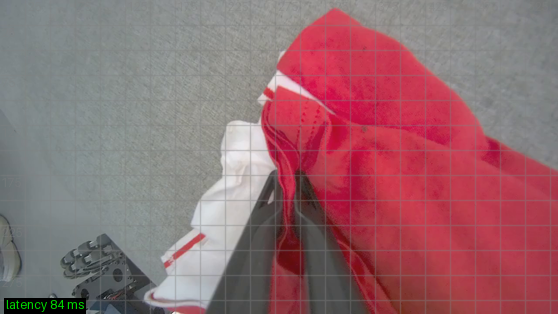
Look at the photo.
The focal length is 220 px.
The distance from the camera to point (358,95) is 9.1 centimetres.
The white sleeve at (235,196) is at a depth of 10.4 centimetres.
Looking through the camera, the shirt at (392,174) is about 8.5 centimetres away.
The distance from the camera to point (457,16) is 9.0 centimetres.
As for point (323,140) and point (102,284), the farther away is point (102,284).
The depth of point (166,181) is 13.3 centimetres.
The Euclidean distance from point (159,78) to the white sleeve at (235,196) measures 9.1 centimetres.
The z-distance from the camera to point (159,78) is 13.2 centimetres.
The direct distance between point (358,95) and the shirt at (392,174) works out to 3.5 centimetres.
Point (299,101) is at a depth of 9.3 centimetres.
